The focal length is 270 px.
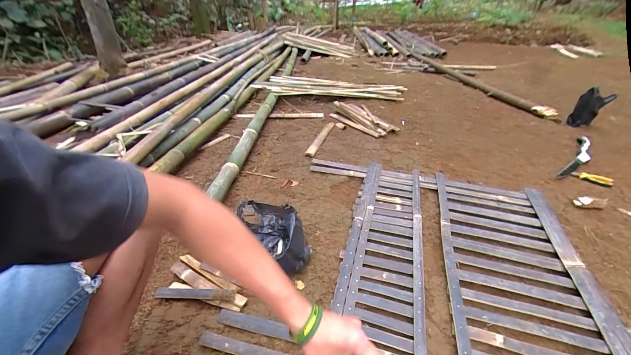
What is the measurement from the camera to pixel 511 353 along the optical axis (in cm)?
57.1

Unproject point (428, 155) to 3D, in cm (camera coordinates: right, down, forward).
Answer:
(53.3, -10.2, 125.3)

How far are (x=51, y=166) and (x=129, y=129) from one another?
53.92 inches

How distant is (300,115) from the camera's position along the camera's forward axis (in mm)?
1645

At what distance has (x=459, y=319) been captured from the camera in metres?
0.613

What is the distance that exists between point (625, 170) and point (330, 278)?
1551 mm

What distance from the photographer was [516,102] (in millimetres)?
1876

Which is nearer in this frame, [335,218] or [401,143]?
[335,218]

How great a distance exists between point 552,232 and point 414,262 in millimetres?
482

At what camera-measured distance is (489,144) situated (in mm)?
1375

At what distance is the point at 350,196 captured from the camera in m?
1.016

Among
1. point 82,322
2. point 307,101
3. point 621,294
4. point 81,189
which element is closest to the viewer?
point 81,189

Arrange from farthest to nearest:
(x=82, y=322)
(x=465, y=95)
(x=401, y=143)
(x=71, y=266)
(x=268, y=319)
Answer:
(x=465, y=95) > (x=401, y=143) > (x=268, y=319) > (x=82, y=322) > (x=71, y=266)

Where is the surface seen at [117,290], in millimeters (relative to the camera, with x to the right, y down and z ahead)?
(-297, 169, 398)

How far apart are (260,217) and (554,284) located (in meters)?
0.816

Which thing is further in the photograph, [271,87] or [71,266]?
[271,87]

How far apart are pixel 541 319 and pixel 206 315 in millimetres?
789

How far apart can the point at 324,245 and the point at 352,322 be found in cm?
43.4

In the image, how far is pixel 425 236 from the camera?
85.6 centimetres

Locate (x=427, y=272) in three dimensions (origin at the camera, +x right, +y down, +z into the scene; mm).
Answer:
(315, 266, 744)

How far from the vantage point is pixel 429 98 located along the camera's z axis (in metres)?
1.951

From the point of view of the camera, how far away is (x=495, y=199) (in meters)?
0.978

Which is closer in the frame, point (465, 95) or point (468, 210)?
point (468, 210)
